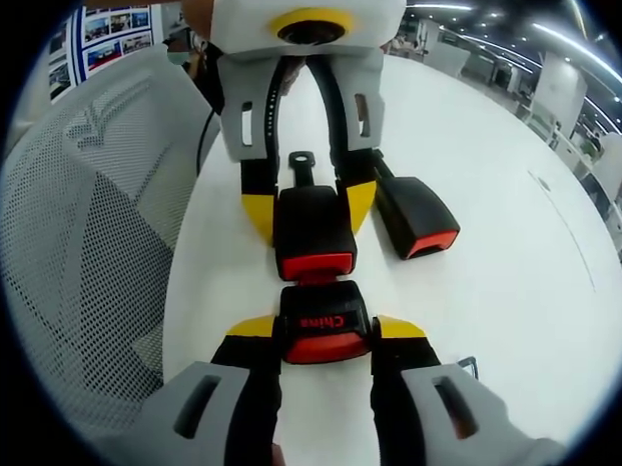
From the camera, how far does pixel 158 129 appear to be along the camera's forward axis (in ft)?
0.60

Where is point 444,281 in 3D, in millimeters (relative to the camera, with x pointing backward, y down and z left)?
(-147, 40, -109)

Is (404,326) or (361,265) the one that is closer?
(404,326)

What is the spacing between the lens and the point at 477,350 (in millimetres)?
107

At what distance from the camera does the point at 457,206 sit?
0.19m

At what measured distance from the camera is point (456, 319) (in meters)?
0.13

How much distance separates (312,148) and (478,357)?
0.901 feet

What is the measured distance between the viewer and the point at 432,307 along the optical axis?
13.4 centimetres

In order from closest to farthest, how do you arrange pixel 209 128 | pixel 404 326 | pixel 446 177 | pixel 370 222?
pixel 404 326, pixel 370 222, pixel 446 177, pixel 209 128

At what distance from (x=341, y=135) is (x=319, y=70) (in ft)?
0.14

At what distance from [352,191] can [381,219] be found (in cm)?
6.1

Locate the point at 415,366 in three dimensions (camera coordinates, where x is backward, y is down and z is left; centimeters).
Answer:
(-6.0, 5.0, -3.8)

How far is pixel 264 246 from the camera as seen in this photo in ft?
0.55

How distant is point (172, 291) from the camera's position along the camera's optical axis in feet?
0.46

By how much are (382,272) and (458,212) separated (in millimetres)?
121

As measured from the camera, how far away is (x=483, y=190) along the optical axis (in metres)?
0.21

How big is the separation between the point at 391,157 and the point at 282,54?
197 millimetres

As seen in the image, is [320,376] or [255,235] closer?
[320,376]

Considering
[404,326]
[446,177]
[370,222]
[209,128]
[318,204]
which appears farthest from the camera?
[209,128]

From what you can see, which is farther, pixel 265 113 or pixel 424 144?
pixel 424 144

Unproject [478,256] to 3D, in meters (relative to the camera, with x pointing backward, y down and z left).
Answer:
(-0.159, 0.024, -0.162)

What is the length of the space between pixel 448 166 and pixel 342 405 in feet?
0.94

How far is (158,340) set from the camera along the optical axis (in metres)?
0.12
